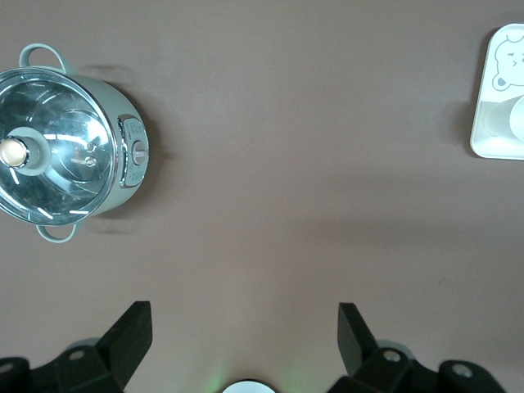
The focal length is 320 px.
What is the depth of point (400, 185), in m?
0.595
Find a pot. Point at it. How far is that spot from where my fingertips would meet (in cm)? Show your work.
Where the fingertips would meet: at (244, 320), depth ≈ 16.4 cm
Pot: at (69, 146), depth ≈ 53.9 cm
Forward = object depth - fingertip depth = 53.9 - 16.4 = 37.5 cm
Right of the fingertips ≈ -32.4 cm
Down from the fingertips ≈ -15.3 cm
Distance = √(forward² + right² + down²) = √(37.5² + (-32.4)² + (-15.3)²) = 51.9 cm
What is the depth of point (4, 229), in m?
0.663
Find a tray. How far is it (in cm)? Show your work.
Pixel: (501, 98)
Edge pixels: (496, 31), (496, 158)
Apparent size = 158 - 31 = 127 px
Actual size ≈ 21.3 cm
Distance from the camera = focal length · actual size / apparent size = 320 · 21.3 / 127 = 53.7 cm
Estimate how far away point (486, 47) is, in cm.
54.0
